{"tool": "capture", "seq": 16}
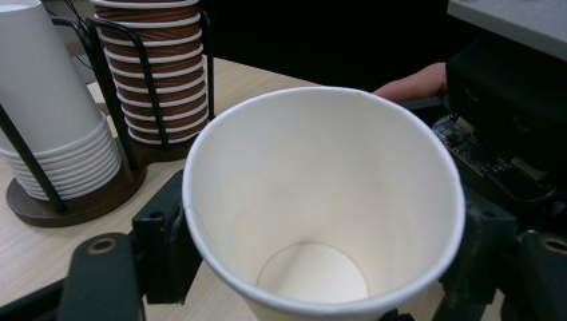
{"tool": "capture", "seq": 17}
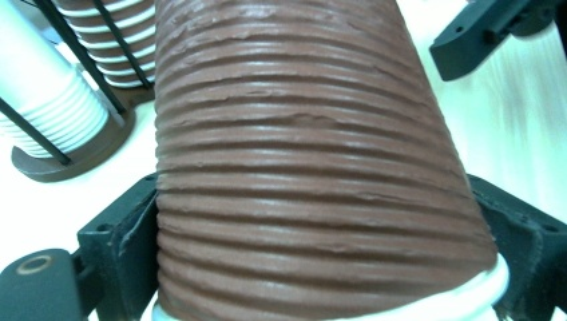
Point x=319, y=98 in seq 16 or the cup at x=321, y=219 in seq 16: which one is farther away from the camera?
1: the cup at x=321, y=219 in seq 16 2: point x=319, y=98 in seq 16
1
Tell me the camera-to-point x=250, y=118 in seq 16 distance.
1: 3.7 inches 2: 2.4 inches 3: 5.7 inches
1
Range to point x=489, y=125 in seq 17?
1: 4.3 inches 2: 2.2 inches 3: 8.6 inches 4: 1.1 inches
3
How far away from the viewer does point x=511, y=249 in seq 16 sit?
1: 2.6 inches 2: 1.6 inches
1
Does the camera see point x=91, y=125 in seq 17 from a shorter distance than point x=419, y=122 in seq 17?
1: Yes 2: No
2
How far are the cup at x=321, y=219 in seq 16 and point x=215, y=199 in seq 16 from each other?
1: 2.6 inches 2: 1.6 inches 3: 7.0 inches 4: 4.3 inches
1
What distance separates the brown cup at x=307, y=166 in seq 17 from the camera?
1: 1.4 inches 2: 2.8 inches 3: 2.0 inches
3
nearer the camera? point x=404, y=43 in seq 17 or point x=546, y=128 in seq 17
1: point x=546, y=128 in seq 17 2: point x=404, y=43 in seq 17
2
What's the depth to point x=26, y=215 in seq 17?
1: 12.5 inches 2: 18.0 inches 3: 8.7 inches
3
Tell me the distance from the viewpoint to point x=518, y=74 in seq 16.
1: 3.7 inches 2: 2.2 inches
1
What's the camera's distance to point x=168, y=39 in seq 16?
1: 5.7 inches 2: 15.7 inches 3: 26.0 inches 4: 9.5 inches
4
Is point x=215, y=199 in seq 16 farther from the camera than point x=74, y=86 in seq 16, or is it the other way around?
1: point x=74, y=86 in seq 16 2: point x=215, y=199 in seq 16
1
